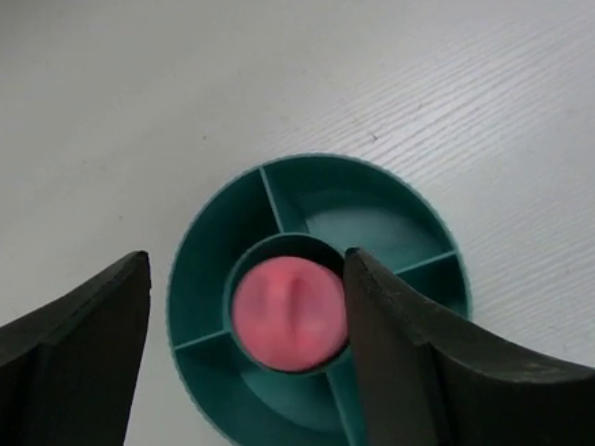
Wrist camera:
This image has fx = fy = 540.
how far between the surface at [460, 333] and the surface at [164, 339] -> The distance is about 12.4 inches.
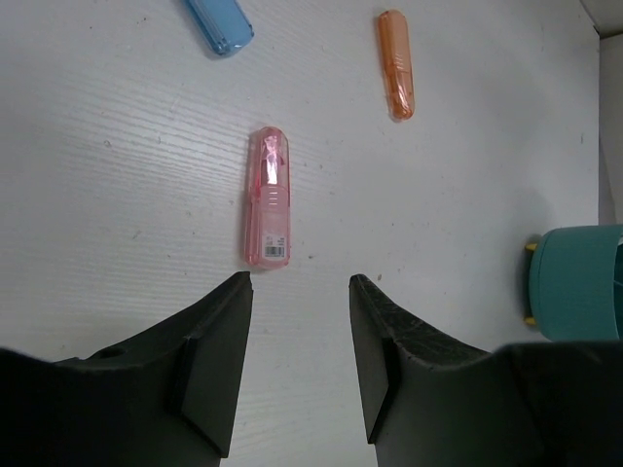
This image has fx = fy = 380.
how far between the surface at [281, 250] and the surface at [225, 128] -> The distance is about 3.1 inches.
